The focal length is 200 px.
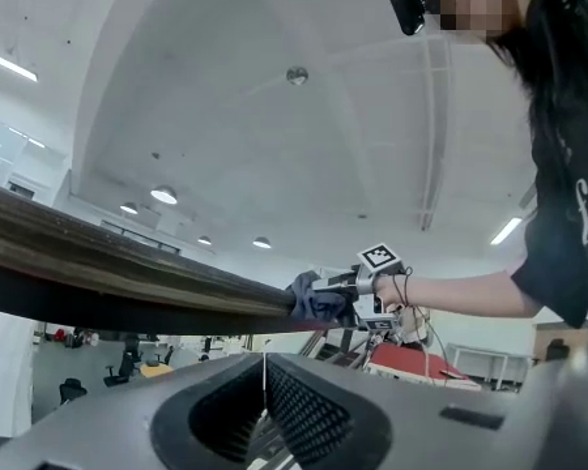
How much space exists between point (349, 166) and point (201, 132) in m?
2.803

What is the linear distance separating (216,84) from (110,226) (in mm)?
6573

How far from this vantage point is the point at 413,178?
3.557 m

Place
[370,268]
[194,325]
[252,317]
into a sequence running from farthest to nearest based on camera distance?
[370,268], [252,317], [194,325]

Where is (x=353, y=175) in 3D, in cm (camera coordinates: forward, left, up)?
(385.7, -117.9, 117.5)

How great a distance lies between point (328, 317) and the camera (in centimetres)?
41.0

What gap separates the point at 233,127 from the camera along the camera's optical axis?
312.0 centimetres

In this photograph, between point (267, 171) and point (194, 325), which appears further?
point (267, 171)

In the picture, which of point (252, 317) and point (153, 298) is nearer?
point (153, 298)

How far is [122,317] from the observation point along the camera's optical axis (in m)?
0.121

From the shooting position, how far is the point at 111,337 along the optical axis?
5.044m

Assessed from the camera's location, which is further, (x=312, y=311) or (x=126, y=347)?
(x=126, y=347)

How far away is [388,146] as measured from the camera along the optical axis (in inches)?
120.94

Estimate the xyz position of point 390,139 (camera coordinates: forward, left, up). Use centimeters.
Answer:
(292.9, -153.7, 152.6)

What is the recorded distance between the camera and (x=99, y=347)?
4221 mm

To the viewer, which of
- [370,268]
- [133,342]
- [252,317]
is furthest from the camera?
[133,342]

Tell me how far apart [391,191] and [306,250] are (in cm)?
310.1

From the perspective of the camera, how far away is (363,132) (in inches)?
114.99

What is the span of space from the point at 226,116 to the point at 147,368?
6376 millimetres

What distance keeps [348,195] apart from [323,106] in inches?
85.48

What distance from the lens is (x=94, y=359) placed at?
11.448 feet

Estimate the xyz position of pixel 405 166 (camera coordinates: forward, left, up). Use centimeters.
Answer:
(335.1, -201.7, 124.7)

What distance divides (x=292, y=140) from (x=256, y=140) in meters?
0.628
